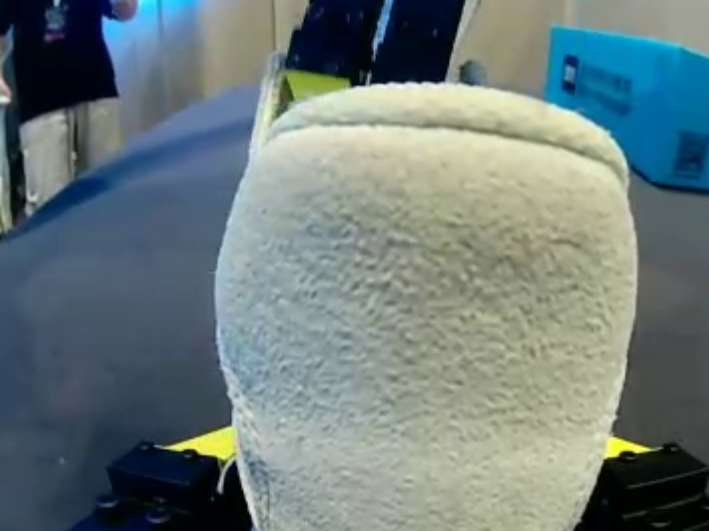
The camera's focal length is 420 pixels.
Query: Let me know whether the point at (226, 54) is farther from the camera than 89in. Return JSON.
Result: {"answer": false}
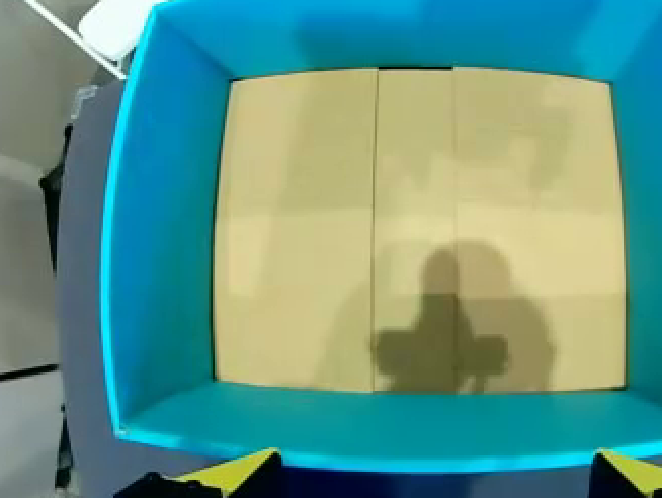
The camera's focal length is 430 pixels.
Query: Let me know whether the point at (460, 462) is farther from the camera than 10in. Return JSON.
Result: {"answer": false}
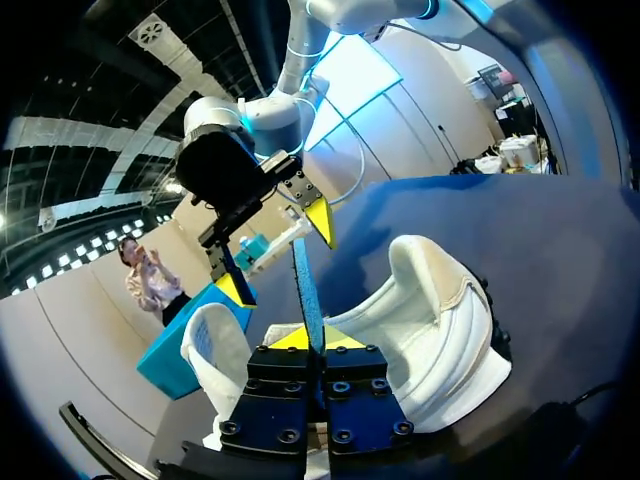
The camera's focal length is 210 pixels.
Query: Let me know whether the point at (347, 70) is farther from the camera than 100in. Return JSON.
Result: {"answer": false}
